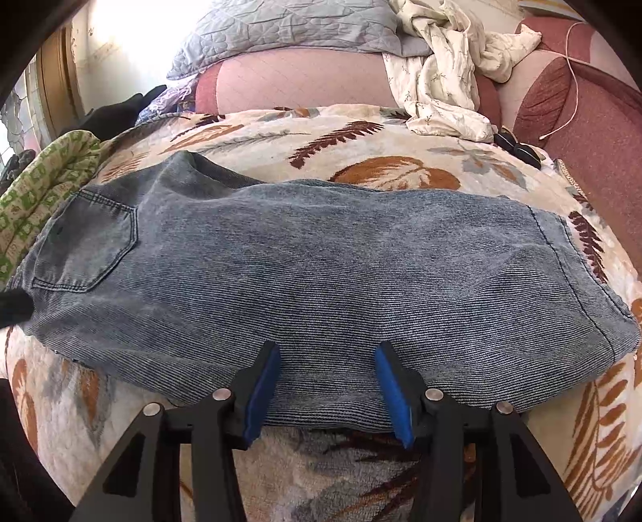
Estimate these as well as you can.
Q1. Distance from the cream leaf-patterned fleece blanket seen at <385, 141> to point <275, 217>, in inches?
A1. 10.1 in

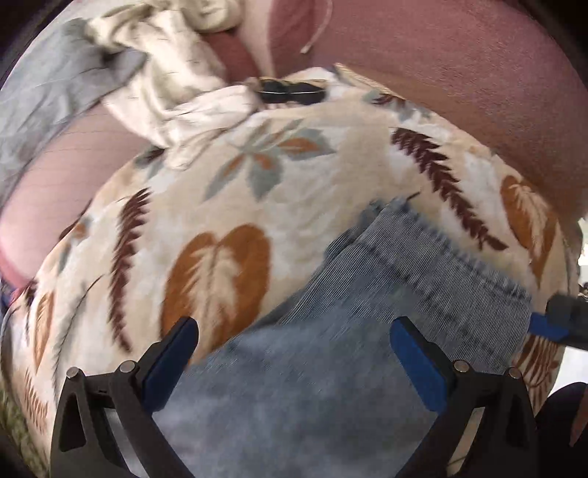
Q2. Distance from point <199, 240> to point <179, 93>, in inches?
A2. 11.4 in

